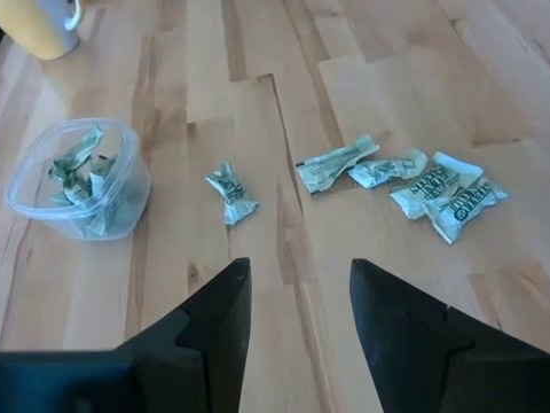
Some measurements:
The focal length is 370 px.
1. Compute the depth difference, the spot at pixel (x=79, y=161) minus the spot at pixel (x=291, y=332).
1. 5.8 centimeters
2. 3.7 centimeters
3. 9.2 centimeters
2
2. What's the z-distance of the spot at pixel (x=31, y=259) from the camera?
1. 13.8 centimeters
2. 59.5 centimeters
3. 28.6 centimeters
3
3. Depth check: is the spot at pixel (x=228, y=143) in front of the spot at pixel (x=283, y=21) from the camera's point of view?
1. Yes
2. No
1
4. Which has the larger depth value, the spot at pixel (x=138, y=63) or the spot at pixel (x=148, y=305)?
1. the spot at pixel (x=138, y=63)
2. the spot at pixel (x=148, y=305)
1
